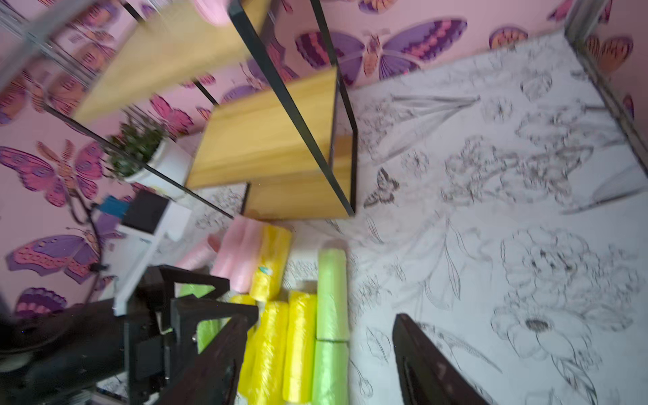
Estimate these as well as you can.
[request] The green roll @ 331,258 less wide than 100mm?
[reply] yes
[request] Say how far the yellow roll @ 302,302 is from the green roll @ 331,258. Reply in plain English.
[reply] Best guess: 85mm.
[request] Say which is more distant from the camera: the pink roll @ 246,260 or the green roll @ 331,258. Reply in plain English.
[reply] It would be the pink roll.
